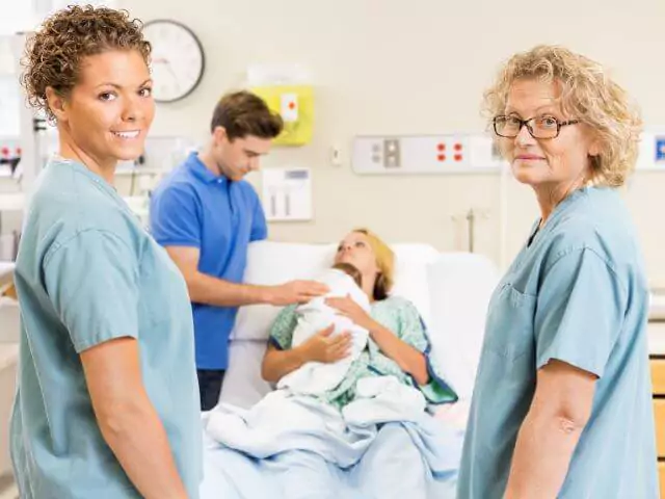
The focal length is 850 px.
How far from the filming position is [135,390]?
3.78 ft

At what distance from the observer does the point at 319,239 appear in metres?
3.35

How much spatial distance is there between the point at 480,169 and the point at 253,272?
39.3 inches

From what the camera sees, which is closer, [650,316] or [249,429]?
[249,429]

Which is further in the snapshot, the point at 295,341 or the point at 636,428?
the point at 295,341

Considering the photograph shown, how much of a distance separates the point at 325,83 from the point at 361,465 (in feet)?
5.37

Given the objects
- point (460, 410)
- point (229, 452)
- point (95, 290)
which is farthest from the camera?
point (460, 410)

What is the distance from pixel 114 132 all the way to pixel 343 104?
209 centimetres

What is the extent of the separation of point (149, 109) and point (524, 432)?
2.42ft

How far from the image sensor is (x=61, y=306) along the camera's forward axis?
1134mm

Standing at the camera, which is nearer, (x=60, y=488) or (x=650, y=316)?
(x=60, y=488)

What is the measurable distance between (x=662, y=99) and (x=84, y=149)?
257cm

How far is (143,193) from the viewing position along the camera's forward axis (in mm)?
3291

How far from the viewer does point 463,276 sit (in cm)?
301

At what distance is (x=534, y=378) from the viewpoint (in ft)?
4.21

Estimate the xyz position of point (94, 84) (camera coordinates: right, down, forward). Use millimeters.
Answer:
(-342, -236, 1217)

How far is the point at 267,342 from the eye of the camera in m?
2.82

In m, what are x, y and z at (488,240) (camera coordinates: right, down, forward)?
(0.61, -0.03, 3.34)

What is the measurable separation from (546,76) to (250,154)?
56.6 inches

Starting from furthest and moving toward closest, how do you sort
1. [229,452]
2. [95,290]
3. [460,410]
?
[460,410] → [229,452] → [95,290]

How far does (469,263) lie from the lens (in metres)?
3.04

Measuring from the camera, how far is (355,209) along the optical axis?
3332 mm

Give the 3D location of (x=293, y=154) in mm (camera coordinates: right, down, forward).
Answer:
(-151, -369, 3295)
